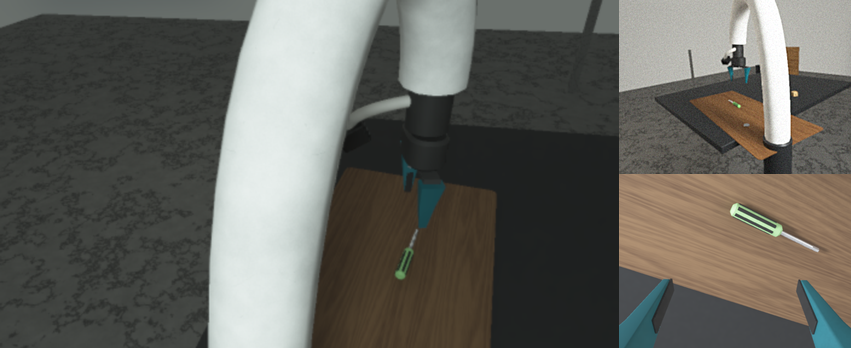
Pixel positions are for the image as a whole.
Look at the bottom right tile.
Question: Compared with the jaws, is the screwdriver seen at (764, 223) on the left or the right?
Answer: right

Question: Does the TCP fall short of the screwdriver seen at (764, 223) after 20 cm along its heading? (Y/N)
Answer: N

